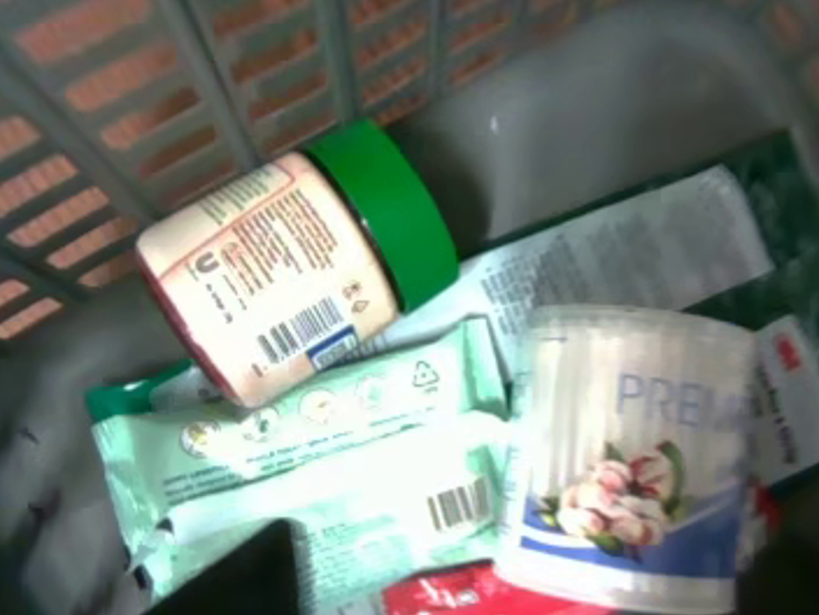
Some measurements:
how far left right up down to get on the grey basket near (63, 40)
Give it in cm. Left by 9.2 centimeters, then up by 5.1 centimeters
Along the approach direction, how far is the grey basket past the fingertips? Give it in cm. 8.9 centimeters
